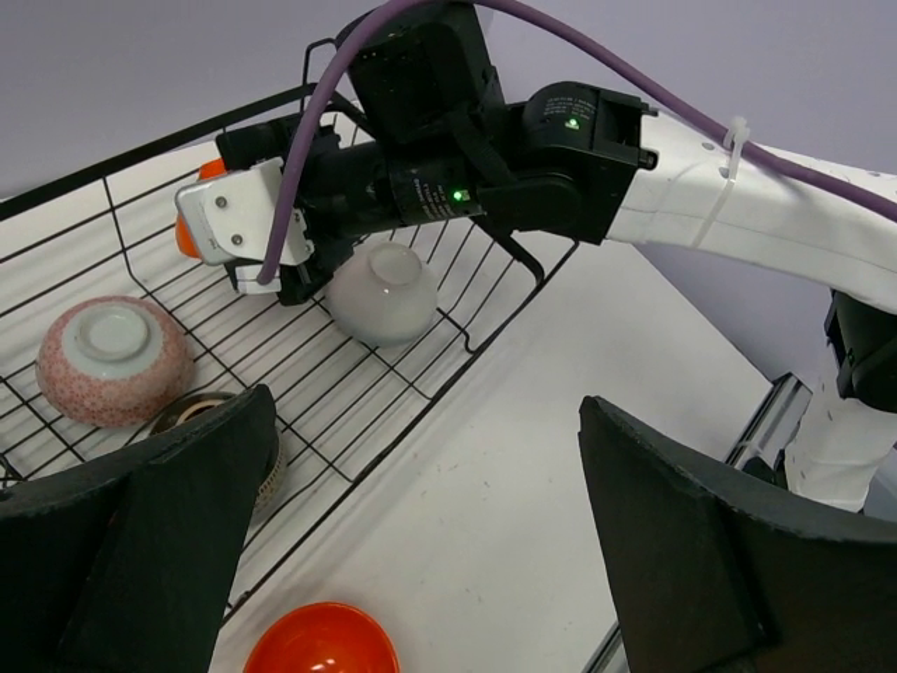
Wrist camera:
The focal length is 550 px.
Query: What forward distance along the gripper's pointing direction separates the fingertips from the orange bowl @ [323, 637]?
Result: Moving straight along its axis, the tool tip reaches the level of the orange bowl @ [323, 637] after 0.7 cm.
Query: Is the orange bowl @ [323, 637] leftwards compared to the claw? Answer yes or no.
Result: yes
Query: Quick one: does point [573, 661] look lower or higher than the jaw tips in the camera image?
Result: Point [573, 661] is lower in the camera image.
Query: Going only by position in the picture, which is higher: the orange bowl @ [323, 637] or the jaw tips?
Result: In the picture, the jaw tips appear higher than the orange bowl @ [323, 637].
